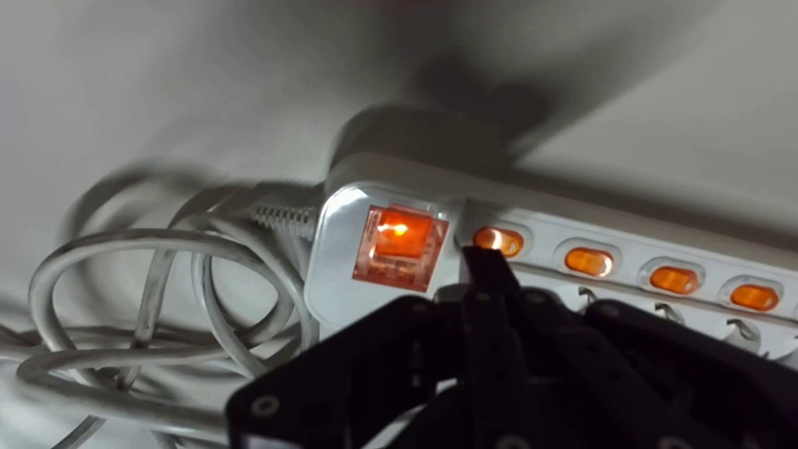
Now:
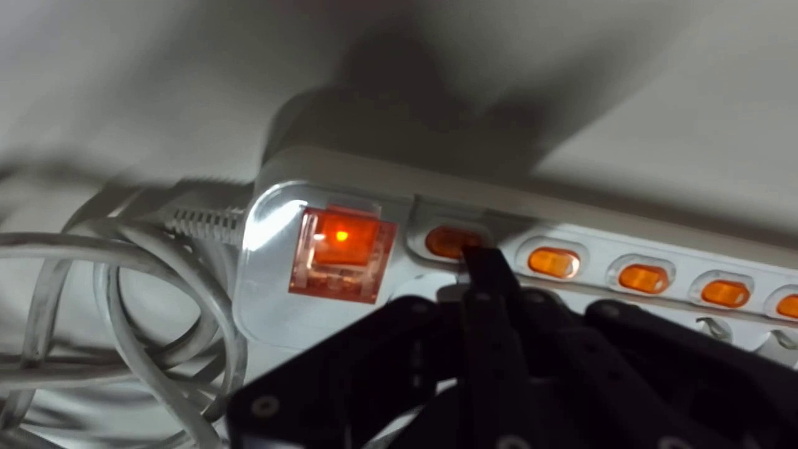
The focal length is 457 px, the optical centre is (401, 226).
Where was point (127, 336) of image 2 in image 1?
[218, 318]
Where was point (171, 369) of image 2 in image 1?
[255, 348]
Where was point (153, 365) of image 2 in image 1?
[241, 344]
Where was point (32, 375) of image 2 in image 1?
[140, 354]
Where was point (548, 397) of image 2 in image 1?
on the gripper
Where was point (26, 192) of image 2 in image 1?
[143, 195]
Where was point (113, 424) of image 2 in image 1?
[202, 394]
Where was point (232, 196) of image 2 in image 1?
[308, 196]
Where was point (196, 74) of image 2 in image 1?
[282, 94]
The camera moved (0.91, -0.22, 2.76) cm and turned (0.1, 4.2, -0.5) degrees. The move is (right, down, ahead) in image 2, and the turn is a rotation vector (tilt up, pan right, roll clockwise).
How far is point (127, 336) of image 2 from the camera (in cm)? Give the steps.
In image 1: (218, 318)
Lens distortion: small
Corrected for the turn = (218, 318) rotated by (-0.1, -4.2, 0.5) degrees = (177, 320)
Parallax in x = 177 - 127 = 50 px
Pixels from centre = 177 - 401 = -224 px
Depth = (focal length × move right - pixels from centre × move ahead) / parallax = (457 × 0.91 - (-224) × 2.76) / 50 = (415.87 - (-618.24)) / 50 = 1034.11 / 50 = 20.7 cm
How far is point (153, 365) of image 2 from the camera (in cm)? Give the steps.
In image 1: (241, 344)
Lens distortion: small
Corrected for the turn = (241, 344) rotated by (-0.1, -4.2, 0.5) degrees = (201, 347)
Parallax in x = 201 - 153 = 48 px
Pixels from centre = 201 - 401 = -200 px
Depth = (focal length × move right - pixels from centre × move ahead) / parallax = (457 × 0.91 - (-200) × 2.76) / 48 = (415.87 - (-552)) / 48 = 967.87 / 48 = 20.2 cm
